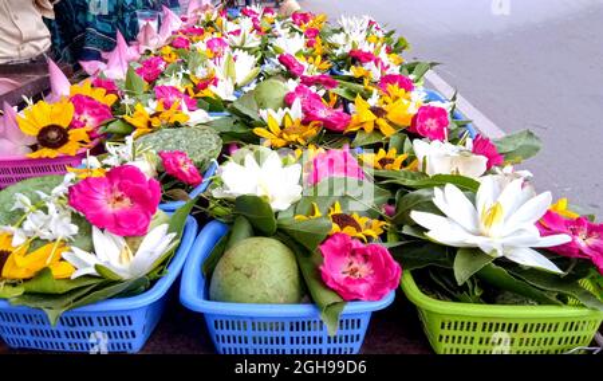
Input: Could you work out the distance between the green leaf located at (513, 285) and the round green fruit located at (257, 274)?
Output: around 24.5 cm
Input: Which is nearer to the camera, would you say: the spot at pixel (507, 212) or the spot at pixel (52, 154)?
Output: the spot at pixel (507, 212)
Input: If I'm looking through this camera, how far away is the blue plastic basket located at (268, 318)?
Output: around 71.6 cm
